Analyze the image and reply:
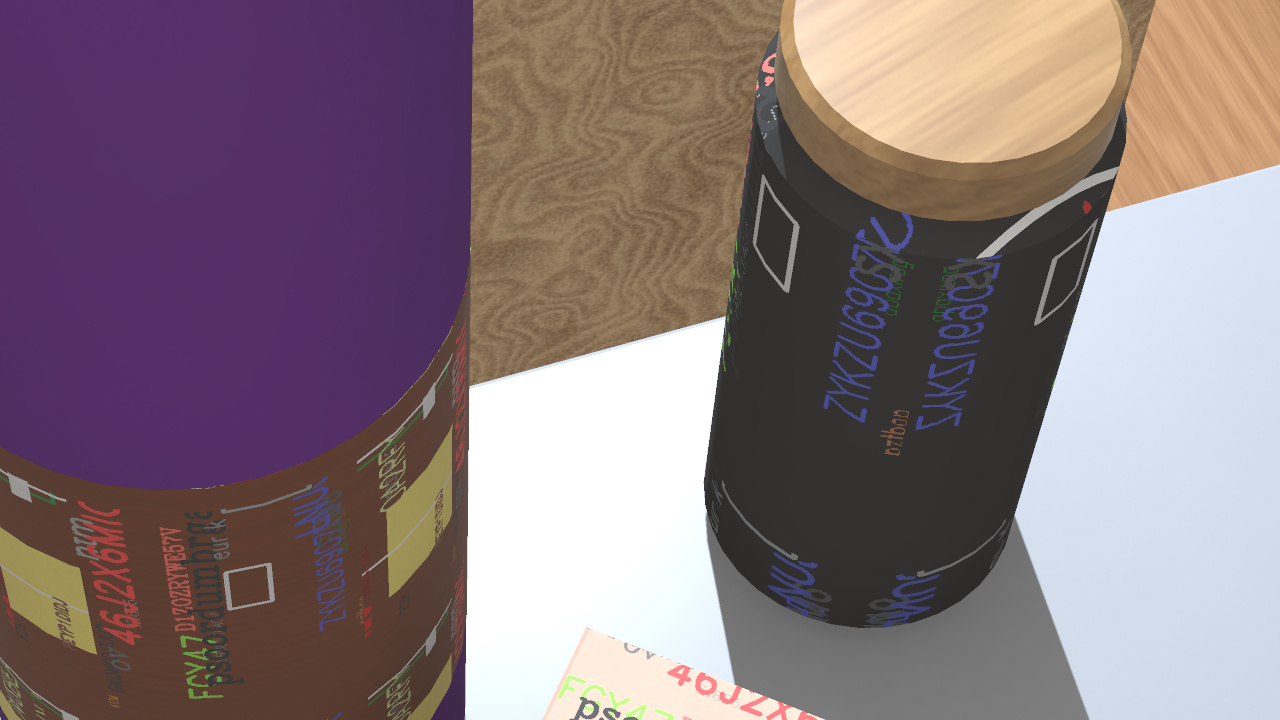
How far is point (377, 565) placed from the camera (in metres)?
0.491

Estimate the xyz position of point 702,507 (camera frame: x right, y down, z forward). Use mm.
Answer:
(13, 30, 631)

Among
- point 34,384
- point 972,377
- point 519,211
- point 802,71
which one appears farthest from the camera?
point 519,211

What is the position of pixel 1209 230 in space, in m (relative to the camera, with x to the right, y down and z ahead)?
(0.124, -0.028, 0.677)

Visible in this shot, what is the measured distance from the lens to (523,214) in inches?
48.86

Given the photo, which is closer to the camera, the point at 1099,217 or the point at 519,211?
the point at 1099,217

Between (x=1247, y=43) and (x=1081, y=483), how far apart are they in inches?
40.27

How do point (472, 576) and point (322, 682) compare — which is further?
point (472, 576)

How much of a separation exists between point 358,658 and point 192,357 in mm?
104

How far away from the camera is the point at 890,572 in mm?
593

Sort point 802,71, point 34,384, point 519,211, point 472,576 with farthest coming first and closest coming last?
1. point 519,211
2. point 472,576
3. point 802,71
4. point 34,384

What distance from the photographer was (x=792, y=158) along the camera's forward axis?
513mm

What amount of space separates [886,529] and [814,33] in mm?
114

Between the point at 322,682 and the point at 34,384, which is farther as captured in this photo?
the point at 322,682

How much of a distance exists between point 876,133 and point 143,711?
0.152m

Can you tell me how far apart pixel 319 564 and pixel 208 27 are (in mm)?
124

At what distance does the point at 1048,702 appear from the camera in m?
0.611

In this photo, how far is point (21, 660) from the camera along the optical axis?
51.4cm

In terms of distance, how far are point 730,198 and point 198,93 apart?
909mm

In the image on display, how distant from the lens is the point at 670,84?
1.204m

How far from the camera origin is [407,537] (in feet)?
1.620

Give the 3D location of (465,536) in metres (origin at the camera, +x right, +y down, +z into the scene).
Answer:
(-0.030, 0.031, 0.539)

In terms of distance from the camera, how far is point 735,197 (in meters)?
1.285
